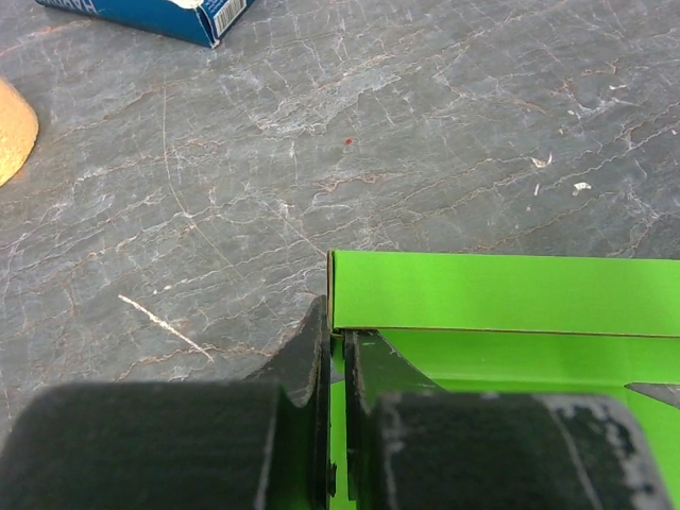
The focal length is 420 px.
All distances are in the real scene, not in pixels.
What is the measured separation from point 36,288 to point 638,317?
0.928ft

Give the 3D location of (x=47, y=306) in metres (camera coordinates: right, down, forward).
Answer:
(-0.166, 0.028, 0.229)

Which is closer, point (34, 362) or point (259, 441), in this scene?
point (259, 441)

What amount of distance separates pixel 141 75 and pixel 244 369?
0.770 ft

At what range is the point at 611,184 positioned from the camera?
8.53 inches

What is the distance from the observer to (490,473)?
0.098 ft

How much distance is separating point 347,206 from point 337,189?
13 mm

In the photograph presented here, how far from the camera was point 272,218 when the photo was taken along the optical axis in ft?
0.77

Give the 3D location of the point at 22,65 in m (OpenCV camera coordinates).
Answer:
(-0.255, -0.150, 0.325)

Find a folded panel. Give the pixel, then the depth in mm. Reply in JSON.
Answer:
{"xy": [499, 291], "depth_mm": 113}

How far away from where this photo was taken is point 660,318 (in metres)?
0.11

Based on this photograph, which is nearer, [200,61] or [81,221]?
[81,221]

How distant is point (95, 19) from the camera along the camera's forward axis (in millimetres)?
339

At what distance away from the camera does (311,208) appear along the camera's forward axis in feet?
0.77

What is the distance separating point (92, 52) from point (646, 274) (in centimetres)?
38.5

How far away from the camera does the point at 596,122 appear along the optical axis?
23.4cm

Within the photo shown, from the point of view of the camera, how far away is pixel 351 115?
259 millimetres

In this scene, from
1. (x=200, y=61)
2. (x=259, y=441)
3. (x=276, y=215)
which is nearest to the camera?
(x=259, y=441)
